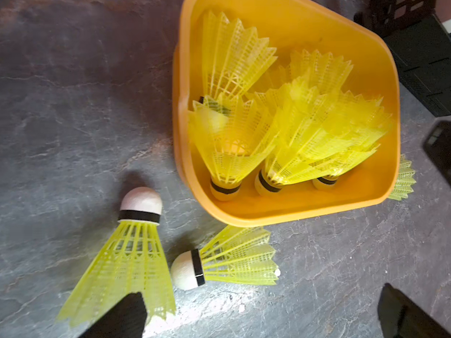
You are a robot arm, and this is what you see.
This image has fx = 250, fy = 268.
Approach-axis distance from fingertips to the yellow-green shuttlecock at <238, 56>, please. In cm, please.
Still 13.0 cm.
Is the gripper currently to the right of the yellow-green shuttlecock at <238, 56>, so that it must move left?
yes
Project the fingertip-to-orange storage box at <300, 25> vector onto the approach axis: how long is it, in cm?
Approx. 18.5 cm.
